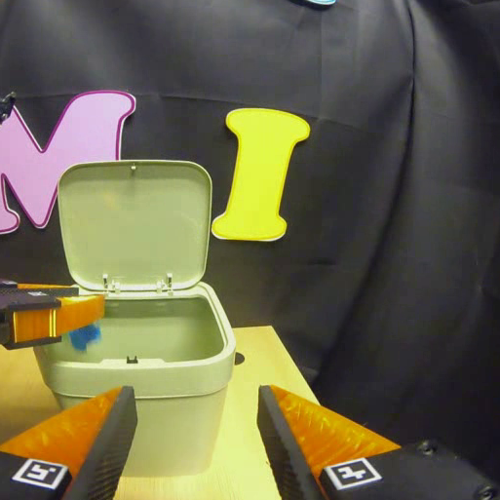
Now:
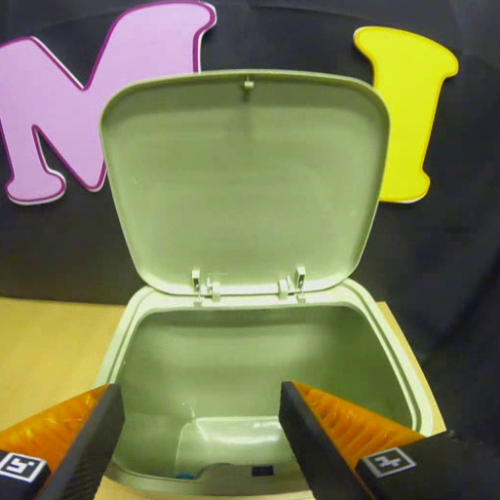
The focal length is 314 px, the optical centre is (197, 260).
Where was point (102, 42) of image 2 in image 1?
[59, 117]
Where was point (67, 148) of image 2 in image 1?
[24, 195]
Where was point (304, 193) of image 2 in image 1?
[165, 227]
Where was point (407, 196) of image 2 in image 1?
[268, 236]
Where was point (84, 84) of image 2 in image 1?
[42, 148]
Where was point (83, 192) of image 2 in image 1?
[31, 228]
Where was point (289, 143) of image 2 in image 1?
[156, 199]
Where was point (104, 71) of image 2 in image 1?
[57, 141]
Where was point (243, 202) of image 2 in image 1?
[131, 232]
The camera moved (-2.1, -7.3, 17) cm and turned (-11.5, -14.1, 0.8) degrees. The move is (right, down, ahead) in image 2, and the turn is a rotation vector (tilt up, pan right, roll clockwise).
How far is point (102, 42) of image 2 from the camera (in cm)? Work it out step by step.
In image 1: (59, 117)
Lens distortion: too large to triangulate
Depth ≈ 28.5 cm
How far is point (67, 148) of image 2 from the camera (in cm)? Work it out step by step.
In image 1: (24, 195)
Lens distortion: too large to triangulate
Depth ≈ 39.3 cm
